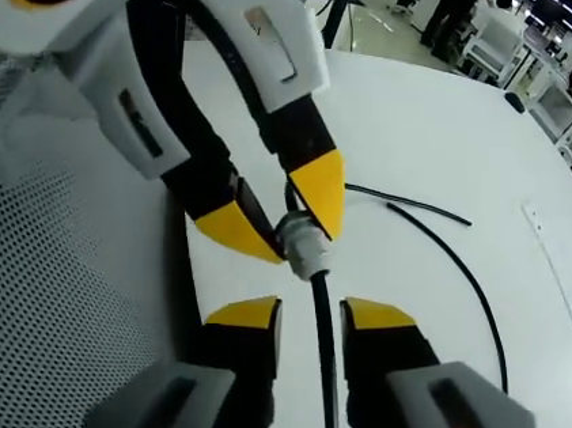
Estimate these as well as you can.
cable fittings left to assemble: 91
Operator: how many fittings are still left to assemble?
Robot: 91 fittings
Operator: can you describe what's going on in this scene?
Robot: two grippers with yellow tips are working over a white table, and one of them is holding a pale round fitting with a black cable running through it. more black cable lies on the table, and there's a grey mesh surface on the left. chairs and part of an office-like room show in the background.
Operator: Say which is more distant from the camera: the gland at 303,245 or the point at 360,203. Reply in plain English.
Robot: Comparing the gland at 303,245 with the point at 360,203, the object at greater depth is the point at 360,203.
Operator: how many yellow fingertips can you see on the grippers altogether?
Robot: there are four yellow fingertips.
